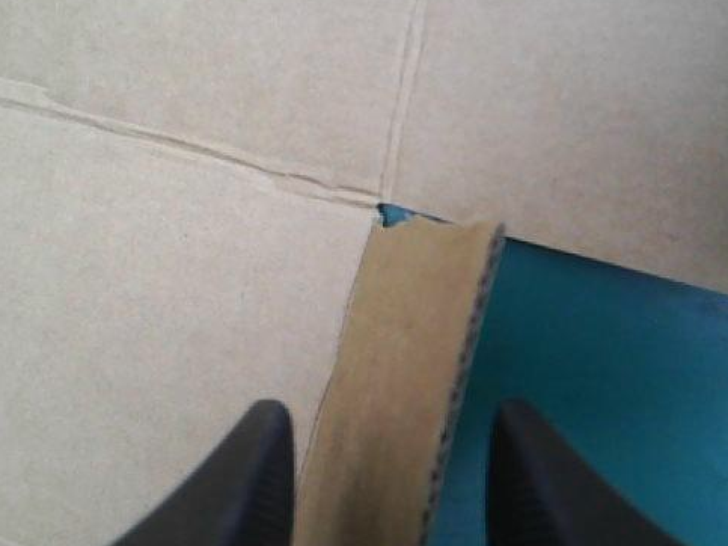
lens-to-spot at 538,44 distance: 151 mm
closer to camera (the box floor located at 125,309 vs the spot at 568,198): The spot at 568,198
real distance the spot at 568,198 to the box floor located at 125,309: 109 mm
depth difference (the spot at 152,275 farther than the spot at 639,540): 104 mm
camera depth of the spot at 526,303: 158 mm
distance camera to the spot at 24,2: 184 mm
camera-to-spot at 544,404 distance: 159 mm
